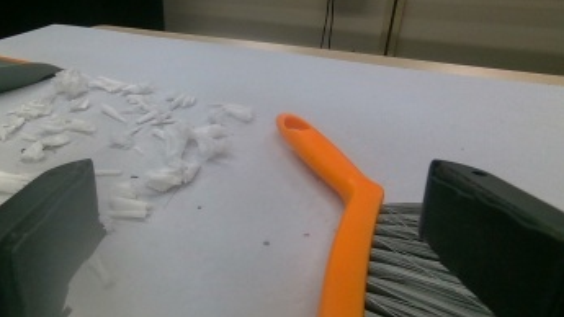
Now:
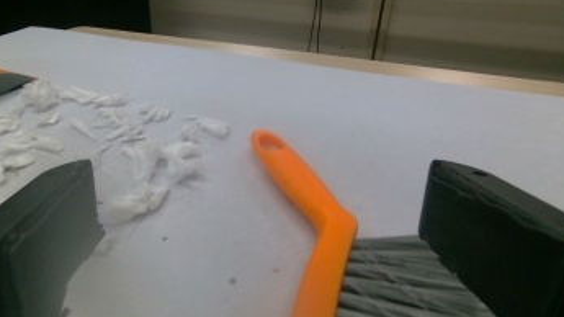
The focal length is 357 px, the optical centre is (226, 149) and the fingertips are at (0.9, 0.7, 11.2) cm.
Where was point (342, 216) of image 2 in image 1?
[369, 186]
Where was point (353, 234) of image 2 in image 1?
[381, 201]
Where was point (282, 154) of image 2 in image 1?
[307, 134]
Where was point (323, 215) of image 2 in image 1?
[350, 187]
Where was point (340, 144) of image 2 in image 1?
[362, 128]
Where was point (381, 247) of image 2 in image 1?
[408, 212]
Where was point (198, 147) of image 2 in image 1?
[225, 129]
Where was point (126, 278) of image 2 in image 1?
[166, 240]
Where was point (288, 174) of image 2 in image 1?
[314, 151]
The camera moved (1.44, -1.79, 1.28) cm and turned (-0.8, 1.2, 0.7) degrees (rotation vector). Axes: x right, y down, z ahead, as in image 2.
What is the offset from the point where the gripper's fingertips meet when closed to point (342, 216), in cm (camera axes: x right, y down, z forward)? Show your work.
Same point in image 1: (369, 186)
Lens distortion: small
Without the rotation = (369, 186) rotated by (0.8, -1.2, -0.7) degrees = (361, 179)
Parallax in y = 179 - 216 = -37 px
Pixels from centre = 179 - 149 = 30 px
Depth = (focal length * move down - pixels from centre * move ahead) / parallax = (357 * (-1.79) - 30 * 1.28) / (-37) = (-639.03 - 38.4) / (-37) = -677.43 / (-37) = 18.3 cm
Right of the camera = (x - centre x) * depth / focal length = (342 - 226) * 18.3 / 357 = 5.9 cm
Down from the camera = (y - centre y) * depth / focal length = (216 - 149) * 18.3 / 357 = 3.4 cm
Offset = (right, down, depth) - fingertips = (5.9, 3.4, 18.3) - (0.9, 0.7, 11.2) = (5.0, 2.7, 7.1) cm
Between the fingers? no
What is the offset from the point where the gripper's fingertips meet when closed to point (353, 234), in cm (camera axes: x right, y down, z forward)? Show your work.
Same point in image 1: (381, 201)
Lens distortion: small
Without the rotation = (381, 201) rotated by (0.8, -1.2, -0.7) degrees = (372, 194)
Parallax in y = 194 - 234 = -40 px
Pixels from centre = 194 - 149 = 45 px
Depth = (focal length * move down - pixels from centre * move ahead) / parallax = (357 * (-1.79) - 45 * 1.28) / (-40) = (-639.03 - 57.6) / (-40) = -696.63 / (-40) = 17.4 cm
Right of the camera = (x - centre x) * depth / focal length = (353 - 226) * 17.4 / 357 = 6.2 cm
Down from the camera = (y - centre y) * depth / focal length = (234 - 149) * 17.4 / 357 = 4.1 cm
Offset = (right, down, depth) - fingertips = (6.2, 4.1, 17.4) - (0.9, 0.7, 11.2) = (5.3, 3.4, 6.2) cm
Between the fingers? no
